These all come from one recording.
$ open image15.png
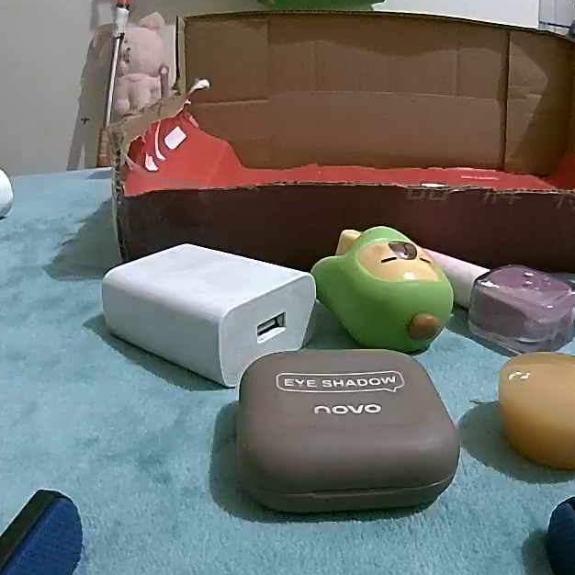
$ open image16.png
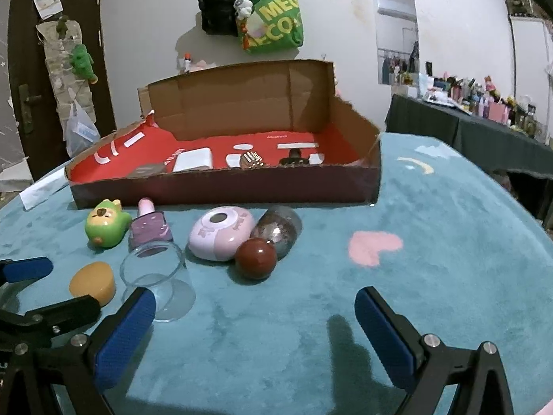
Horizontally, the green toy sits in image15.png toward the right.
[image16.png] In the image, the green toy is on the left.
